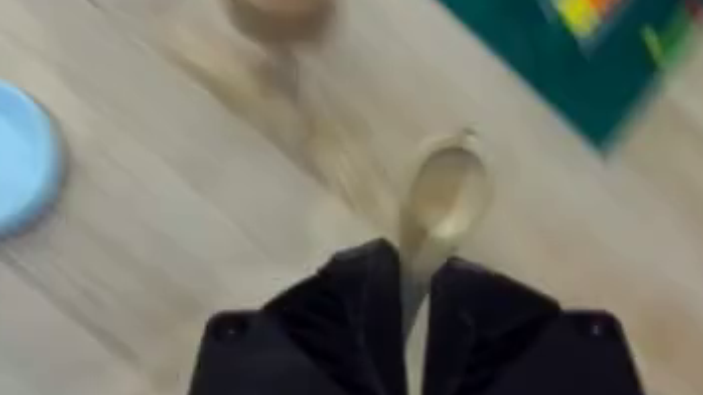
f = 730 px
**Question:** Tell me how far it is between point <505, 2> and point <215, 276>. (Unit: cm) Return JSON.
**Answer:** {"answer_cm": 23.2}

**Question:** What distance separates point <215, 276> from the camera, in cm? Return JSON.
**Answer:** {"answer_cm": 39.9}

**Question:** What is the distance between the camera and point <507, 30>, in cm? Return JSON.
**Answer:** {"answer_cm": 43.1}

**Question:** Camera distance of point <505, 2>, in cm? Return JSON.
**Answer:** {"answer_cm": 43.2}

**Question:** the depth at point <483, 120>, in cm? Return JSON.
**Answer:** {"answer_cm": 42.6}

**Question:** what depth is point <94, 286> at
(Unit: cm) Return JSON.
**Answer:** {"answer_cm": 39.1}

